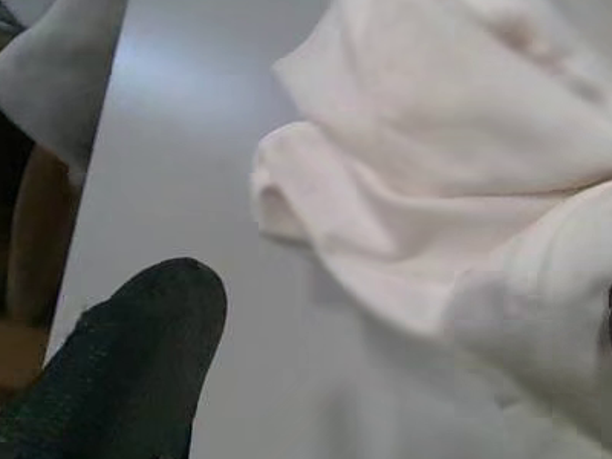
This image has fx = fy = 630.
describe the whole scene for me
A crumpled off-white cloth lies on a smooth pale grey surface, filling much of the right side. A dark rounded finger, probably the gripper's, comes in from the lower left. Past the surface's left edge there's a blurry area with grey and brown shapes.

The surface at (19, 48) and the surface at (319, 312): which of them is farther from the lens?
The surface at (19, 48) is the more distant one.

Looking at this photo, what's the depth of the white garment at (556, 153)? (in cm)
11.9 cm from the camera.

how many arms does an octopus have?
Eight

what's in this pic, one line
A close, slightly blurry view of a rumpled off-white cloth on a light grey surface, with a dark gripper finger at the lower left.

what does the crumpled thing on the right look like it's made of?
It looks like soft woven fabric.

depth of the surface at (319, 214)
(in cm)
The surface at (319, 214) sits about 18.5 cm away.

